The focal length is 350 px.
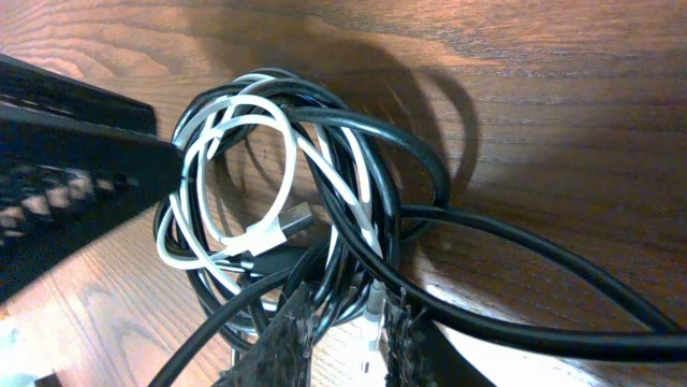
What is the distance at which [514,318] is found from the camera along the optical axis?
0.095m

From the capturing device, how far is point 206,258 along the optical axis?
135 mm

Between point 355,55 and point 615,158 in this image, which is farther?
point 355,55

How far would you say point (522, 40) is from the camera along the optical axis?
8.9 centimetres

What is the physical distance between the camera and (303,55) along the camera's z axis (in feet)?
0.450

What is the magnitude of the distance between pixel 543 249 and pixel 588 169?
0.072 ft

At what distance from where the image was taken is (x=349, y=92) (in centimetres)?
12.5

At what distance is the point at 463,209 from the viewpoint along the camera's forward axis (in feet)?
0.334

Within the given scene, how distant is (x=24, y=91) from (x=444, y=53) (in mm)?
126

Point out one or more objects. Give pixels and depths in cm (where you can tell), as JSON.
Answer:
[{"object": "grey plug", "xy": [292, 224], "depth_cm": 13.4}, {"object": "small white plug", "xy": [374, 312], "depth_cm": 9.8}, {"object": "white cable", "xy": [286, 140]}]

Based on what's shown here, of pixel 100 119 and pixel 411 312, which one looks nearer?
pixel 411 312

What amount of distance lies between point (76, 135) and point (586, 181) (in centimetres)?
12.5

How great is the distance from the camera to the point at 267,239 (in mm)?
132

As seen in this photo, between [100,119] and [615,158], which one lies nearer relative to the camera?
[615,158]

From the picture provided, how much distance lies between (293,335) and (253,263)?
0.075 metres

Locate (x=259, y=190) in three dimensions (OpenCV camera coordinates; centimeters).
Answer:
(-3.7, -0.1, 16.1)

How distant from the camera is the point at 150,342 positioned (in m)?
0.254

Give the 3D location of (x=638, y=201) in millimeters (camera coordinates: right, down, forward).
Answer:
(67, 2, 77)
